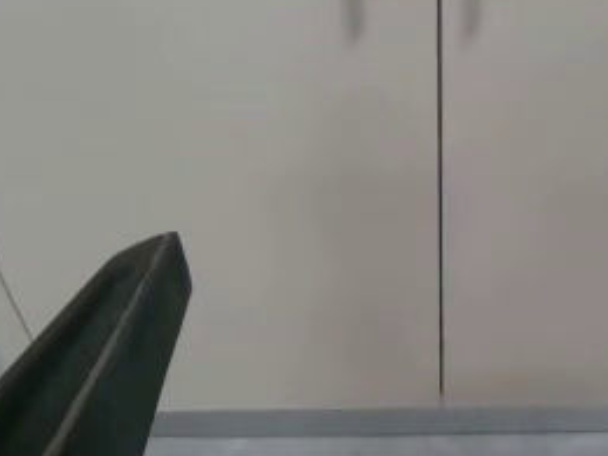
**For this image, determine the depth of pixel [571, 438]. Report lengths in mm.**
853 millimetres

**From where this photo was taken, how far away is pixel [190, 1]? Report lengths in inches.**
21.5 inches

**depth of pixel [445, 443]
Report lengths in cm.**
87.3 centimetres

